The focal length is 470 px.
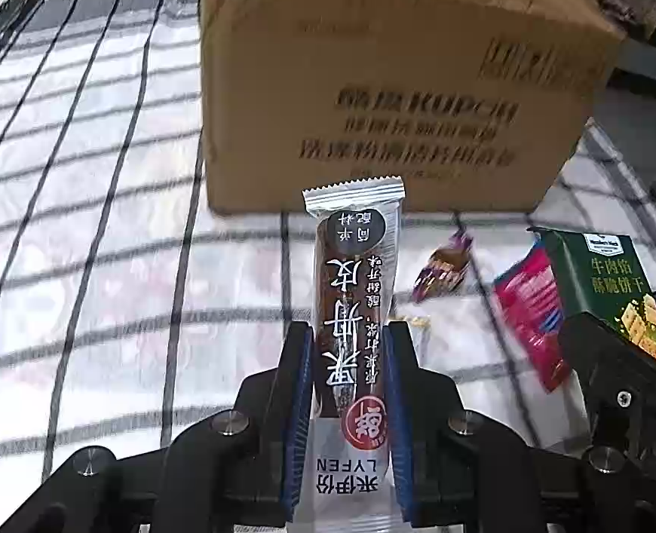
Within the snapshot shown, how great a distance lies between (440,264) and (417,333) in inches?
1.78

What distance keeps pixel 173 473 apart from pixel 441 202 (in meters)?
0.260

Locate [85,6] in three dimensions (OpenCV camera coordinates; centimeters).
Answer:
(-31.4, -31.9, 46.1)

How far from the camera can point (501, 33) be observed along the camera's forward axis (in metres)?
0.194

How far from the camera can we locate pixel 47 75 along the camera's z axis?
0.357m

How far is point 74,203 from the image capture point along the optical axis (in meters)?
0.272

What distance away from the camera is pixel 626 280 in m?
0.152

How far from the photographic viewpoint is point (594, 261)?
0.153 metres

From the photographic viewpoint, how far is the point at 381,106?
8.87 inches

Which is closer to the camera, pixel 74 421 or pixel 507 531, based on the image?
pixel 507 531

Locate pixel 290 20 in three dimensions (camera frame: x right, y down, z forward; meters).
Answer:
(-0.017, -0.106, 0.181)

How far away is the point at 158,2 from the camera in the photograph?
0.475 m

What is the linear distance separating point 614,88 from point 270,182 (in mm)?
2808

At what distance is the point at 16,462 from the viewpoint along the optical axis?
17.2 centimetres

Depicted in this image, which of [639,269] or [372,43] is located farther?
[372,43]

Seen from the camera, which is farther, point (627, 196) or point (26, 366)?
point (627, 196)

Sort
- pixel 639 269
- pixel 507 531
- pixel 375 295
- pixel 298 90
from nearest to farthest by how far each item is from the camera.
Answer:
1. pixel 507 531
2. pixel 375 295
3. pixel 639 269
4. pixel 298 90

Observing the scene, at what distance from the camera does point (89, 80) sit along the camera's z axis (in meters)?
0.358

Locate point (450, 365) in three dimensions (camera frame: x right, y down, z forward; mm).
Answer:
(65, 54, 239)

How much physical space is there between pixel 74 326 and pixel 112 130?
0.557 feet

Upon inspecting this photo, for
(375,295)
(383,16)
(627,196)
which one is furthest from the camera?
(627,196)

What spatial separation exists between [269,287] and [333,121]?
96 mm

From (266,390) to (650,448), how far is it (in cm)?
9.0
